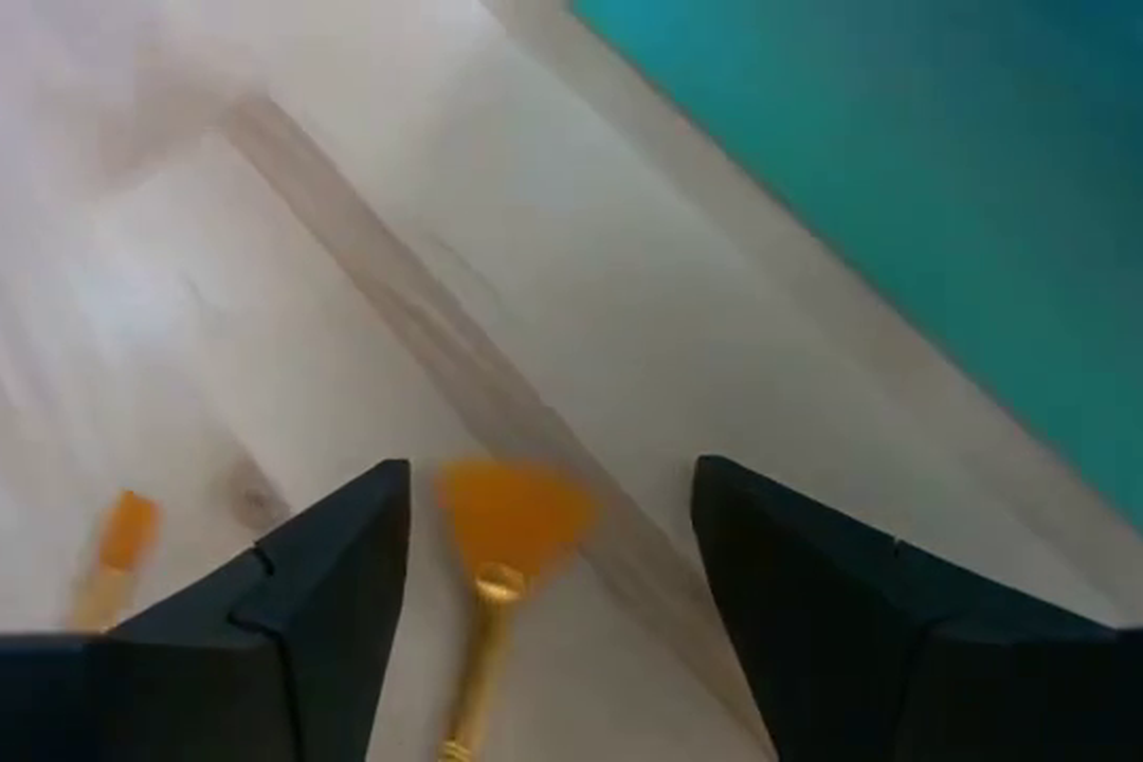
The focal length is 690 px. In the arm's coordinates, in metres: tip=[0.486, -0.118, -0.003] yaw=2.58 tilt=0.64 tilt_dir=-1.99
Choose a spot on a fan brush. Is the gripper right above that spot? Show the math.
Fan brush: pixel (504, 555)
Where the gripper would land: (567, 493)
Error right in the image ≈ -0.011 m
Error up in the image ≈ -0.009 m
Image right, in the arm's axes = (cos(yaw), sin(yaw)) = (cos(2.58), sin(2.58)) = (-0.846, 0.533)
Image up, in the arm's axes = (-sin(yaw), cos(yaw)) = (-0.533, -0.846)
Move = error right × image right + error up × image up = -0.011 × (-0.846, 0.533) + (-0.009) × (-0.533, -0.846) = (0.014, 0.002) m
Goal = tip + move = (0.486, -0.118) + (0.014, 0.002) = (0.500, -0.116) m
Distance to move = √(0.014² + 0.002²) = 0.014 m
Lined up (within 0.02 m)? 0.014 < 0.02, so yes
